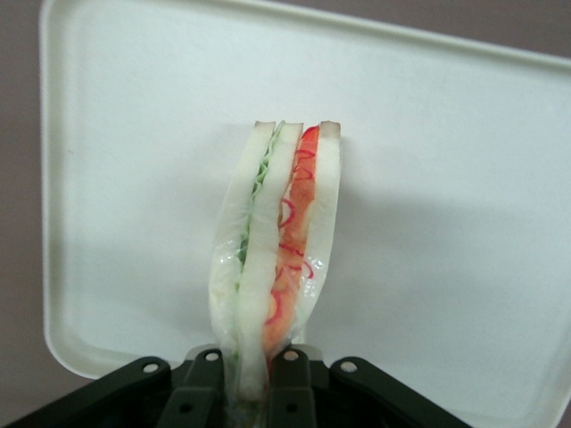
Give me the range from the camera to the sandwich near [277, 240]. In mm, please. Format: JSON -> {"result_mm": 133}
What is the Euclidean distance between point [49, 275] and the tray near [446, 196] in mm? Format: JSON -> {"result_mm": 278}
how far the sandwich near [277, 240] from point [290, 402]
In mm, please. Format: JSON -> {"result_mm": 60}
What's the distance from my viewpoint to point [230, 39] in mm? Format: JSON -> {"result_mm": 201}
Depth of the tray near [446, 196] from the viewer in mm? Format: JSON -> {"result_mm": 219}
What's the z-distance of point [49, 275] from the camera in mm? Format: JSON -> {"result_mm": 246}
